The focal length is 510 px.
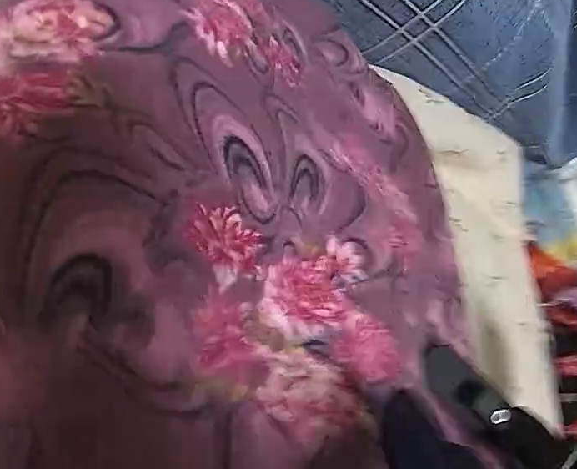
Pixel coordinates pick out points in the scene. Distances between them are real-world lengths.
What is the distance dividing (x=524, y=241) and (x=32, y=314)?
351mm

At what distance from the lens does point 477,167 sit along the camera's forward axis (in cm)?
33.1

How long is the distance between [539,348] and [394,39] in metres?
0.222

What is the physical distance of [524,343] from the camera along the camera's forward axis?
0.299 meters

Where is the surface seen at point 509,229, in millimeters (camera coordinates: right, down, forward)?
(157, -4, 337)

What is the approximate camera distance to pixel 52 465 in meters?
0.074

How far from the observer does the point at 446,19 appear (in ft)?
0.875

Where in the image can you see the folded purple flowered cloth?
[189,293]

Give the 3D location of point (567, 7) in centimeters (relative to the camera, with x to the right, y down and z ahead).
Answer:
(19.2, -14.9, 28.2)

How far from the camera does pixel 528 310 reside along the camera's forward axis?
1.053 ft

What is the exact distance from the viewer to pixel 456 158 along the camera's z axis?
1.014ft

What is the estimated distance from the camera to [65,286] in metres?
0.085

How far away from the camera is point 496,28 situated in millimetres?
282
